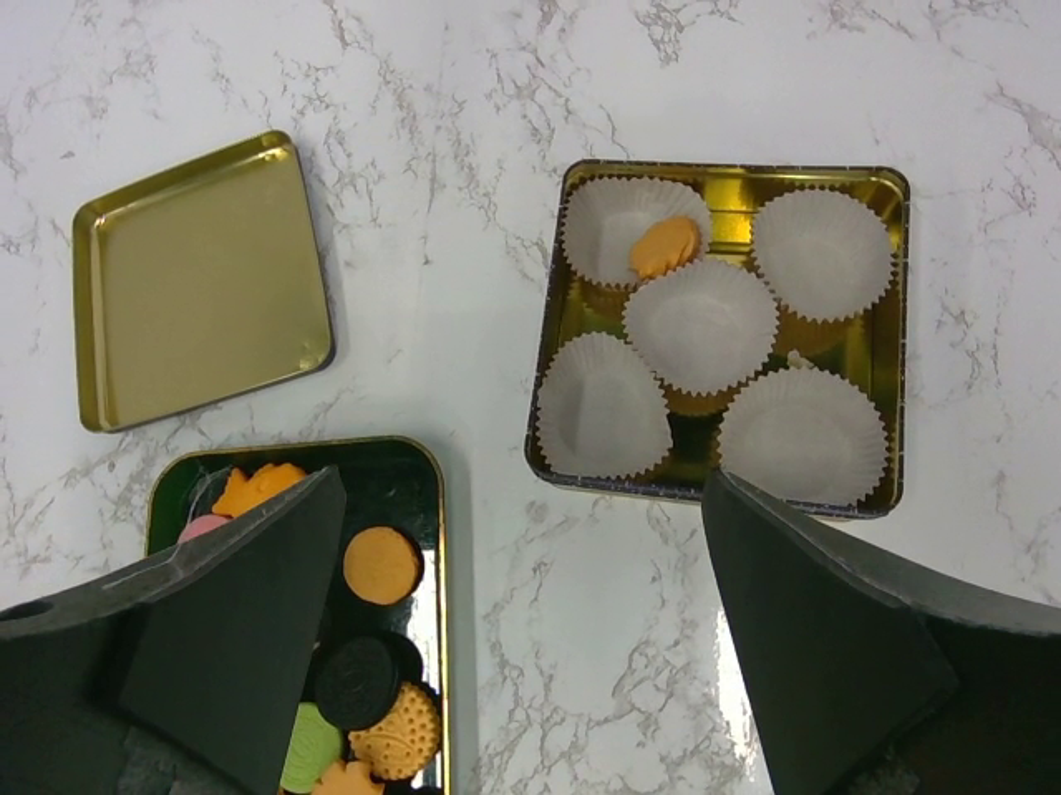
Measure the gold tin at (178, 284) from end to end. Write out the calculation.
Physical size: about 17.4 cm
Opposite edges: (74, 316), (316, 244)
Size in the image = sqrt((316 - 74)^2 + (316 - 244)^2) = 252 px
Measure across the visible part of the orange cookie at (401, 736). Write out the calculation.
Physical size: about 4.3 cm
Opposite edges: (371, 764), (434, 707)
Size in the image = sqrt((434 - 371)^2 + (764 - 707)^2) = 85 px
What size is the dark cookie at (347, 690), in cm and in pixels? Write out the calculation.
Physical size: about 4.7 cm
Opposite edges: (318, 708), (395, 662)
Size in the image = sqrt((395 - 318)^2 + (708 - 662)^2) = 90 px
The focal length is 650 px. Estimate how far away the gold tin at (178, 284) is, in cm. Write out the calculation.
Distance from the camera = focal length * physical size / size in the image = 650 * 17.4 / 252 = 44.9 cm
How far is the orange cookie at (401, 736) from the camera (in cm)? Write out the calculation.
Distance from the camera = focal length * physical size / size in the image = 650 * 4.3 / 85 = 32.9 cm
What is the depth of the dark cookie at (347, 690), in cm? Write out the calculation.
Distance from the camera = focal length * physical size / size in the image = 650 * 4.7 / 90 = 33.9 cm
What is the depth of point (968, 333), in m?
0.338
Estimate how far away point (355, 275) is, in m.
0.416
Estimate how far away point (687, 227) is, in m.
0.345
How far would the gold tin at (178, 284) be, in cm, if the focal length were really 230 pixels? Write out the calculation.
Distance from the camera = focal length * physical size / size in the image = 230 * 17.4 / 252 = 15.9 cm
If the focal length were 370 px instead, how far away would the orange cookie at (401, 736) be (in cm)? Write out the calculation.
Distance from the camera = focal length * physical size / size in the image = 370 * 4.3 / 85 = 18.7 cm
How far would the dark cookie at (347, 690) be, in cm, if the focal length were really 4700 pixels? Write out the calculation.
Distance from the camera = focal length * physical size / size in the image = 4700 * 4.7 / 90 = 245.4 cm
